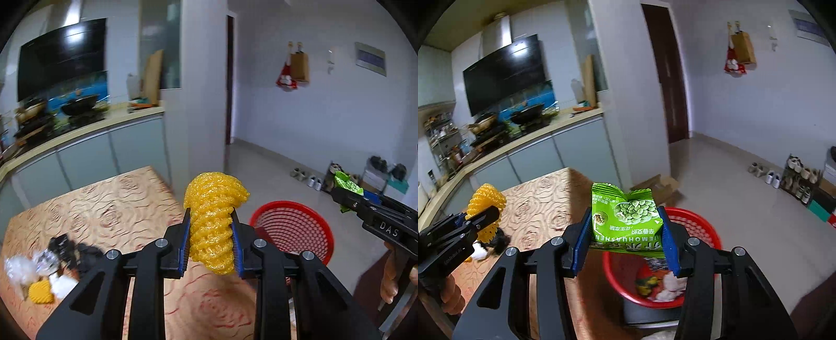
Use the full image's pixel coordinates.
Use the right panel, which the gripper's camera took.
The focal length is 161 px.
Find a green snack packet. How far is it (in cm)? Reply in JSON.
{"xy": [627, 217], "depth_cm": 10.2}
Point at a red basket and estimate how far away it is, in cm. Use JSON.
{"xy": [702, 222], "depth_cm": 27.1}
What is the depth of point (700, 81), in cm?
166.1
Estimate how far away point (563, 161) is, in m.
1.09
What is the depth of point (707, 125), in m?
1.92
